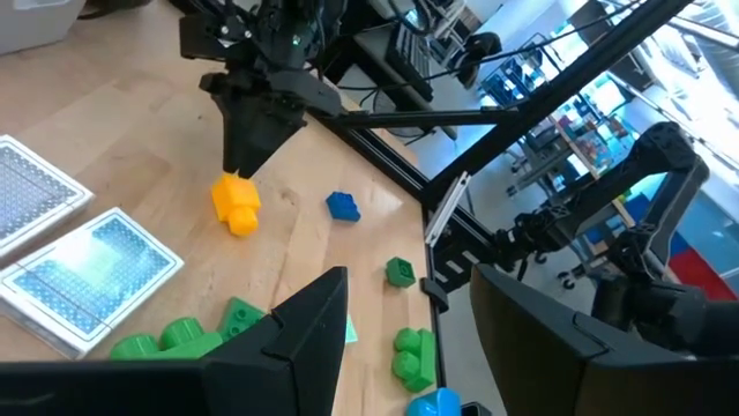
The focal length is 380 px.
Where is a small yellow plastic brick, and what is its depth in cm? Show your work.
Location: (234, 192)
Edge pixels: (230, 174), (245, 235)
Size in pixels = sqrt((245 - 230)**2 + (235 - 174)**2) = 63 px
Physical size ~ 6.1 cm
Distance = focal length * physical size / size in pixels = 380 * 6.1 / 63 = 36.8 cm
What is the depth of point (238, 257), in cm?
35.5
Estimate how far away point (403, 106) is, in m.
0.936
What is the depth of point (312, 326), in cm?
6.9
